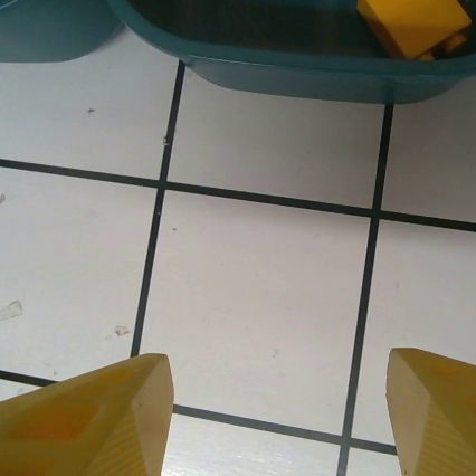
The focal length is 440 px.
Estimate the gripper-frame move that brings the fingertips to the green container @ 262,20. 0.005 m to the left, then 0.061 m up, then 0.157 m forward
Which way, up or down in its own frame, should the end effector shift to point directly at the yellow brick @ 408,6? up
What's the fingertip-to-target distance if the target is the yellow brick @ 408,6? 0.163 m
